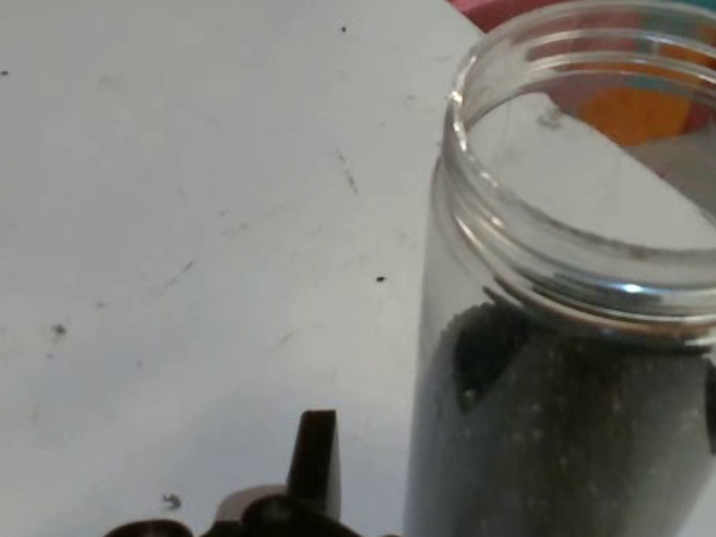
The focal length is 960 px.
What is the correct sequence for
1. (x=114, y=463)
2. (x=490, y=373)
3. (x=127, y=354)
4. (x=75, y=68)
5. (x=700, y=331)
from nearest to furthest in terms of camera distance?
1. (x=700, y=331)
2. (x=490, y=373)
3. (x=114, y=463)
4. (x=127, y=354)
5. (x=75, y=68)

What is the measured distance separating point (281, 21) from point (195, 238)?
0.15 m

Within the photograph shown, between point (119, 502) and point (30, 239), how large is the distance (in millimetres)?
127

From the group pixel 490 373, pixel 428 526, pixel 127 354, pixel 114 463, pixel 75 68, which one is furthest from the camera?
pixel 75 68

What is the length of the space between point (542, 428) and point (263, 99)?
0.999 ft

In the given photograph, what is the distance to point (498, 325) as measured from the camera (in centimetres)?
15.5

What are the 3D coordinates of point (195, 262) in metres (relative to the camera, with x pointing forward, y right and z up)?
(0.373, -0.063, 0.002)

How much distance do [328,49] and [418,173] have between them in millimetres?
98

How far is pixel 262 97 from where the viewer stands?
17.41 inches

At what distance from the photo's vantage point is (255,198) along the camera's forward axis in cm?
39.8

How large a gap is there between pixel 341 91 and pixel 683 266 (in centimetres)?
32.8

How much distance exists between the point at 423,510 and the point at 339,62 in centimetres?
28.5

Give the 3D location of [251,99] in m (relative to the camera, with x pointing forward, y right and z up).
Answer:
(0.441, -0.049, 0.078)

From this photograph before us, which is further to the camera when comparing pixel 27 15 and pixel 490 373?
pixel 27 15

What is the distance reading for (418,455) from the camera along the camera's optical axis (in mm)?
214

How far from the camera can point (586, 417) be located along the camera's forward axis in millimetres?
160

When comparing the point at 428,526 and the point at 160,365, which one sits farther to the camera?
the point at 160,365

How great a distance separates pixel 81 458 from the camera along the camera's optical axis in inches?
12.40

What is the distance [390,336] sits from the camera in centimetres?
34.8

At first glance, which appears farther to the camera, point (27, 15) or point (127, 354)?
point (27, 15)

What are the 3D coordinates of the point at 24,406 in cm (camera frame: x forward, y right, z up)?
(32.9, -11.3, -4.7)

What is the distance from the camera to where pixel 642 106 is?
17.3 centimetres

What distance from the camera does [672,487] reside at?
0.19 meters
